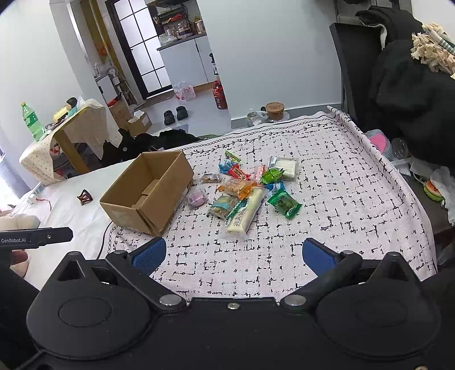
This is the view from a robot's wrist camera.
[request] Which side of the frame should the arm head for if it wants to avoid the cardboard box at 136,183: left or right?
[reply] right
[request] If a short strip of tape had to go all the way around its width, which is it more likely to reach around, the cardboard box at 136,183 or the green foil snack packet at 281,201?
[reply] the green foil snack packet
[request] After a top-bottom mirror of this image, would the cardboard box at 136,183 sit in the left or right half?
[reply] left
[request] Would the cardboard box at 136,183 overhang the gripper more than the green foil snack packet at 281,201 does?
[reply] yes
